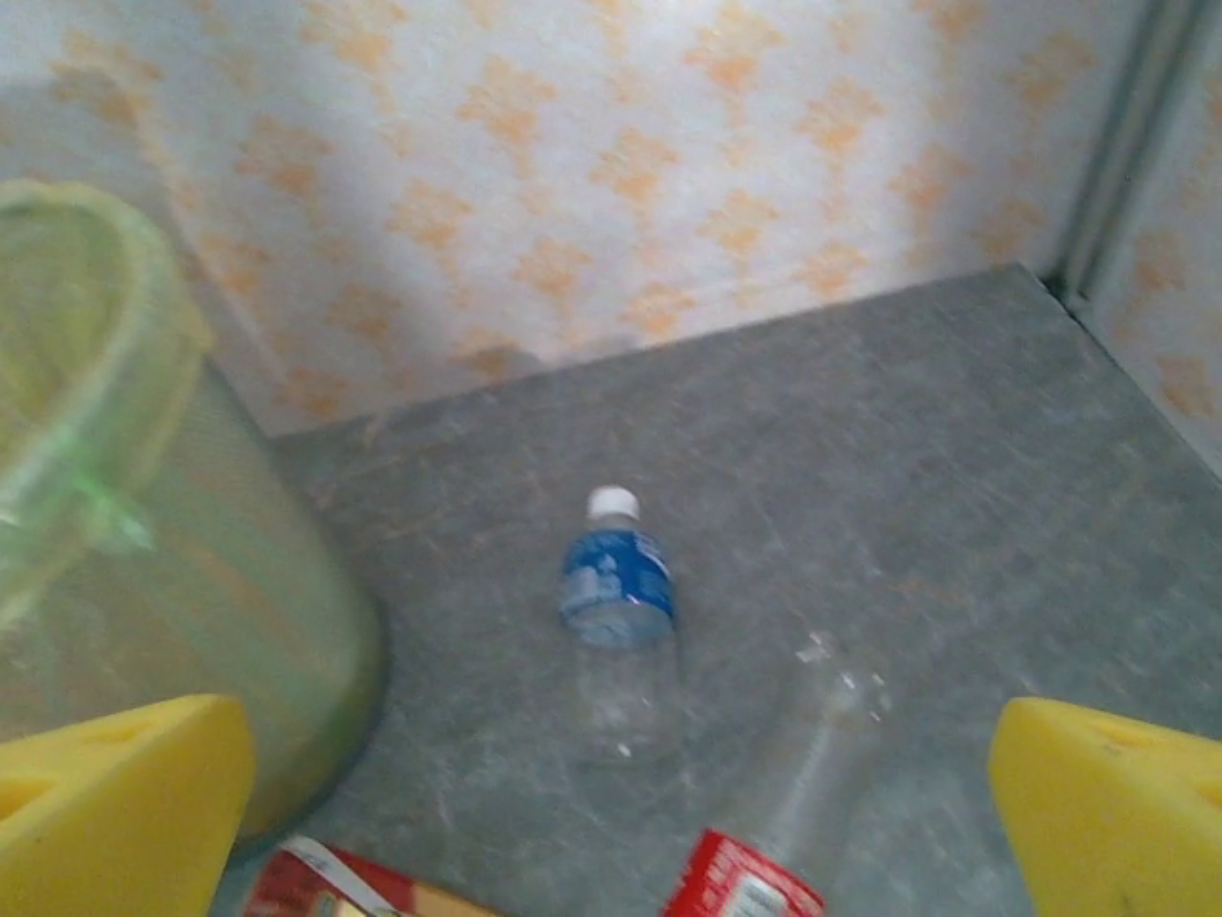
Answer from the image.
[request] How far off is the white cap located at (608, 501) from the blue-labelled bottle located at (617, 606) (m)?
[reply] 0.084 m
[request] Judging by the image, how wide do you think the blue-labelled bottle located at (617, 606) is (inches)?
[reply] 2.4 in
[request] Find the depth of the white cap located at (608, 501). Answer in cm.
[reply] 47.2 cm
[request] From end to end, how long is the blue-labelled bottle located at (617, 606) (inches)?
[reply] 6.4 in
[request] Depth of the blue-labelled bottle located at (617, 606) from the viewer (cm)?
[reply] 40.6 cm
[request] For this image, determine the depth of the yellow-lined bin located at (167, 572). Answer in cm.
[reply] 27.7 cm
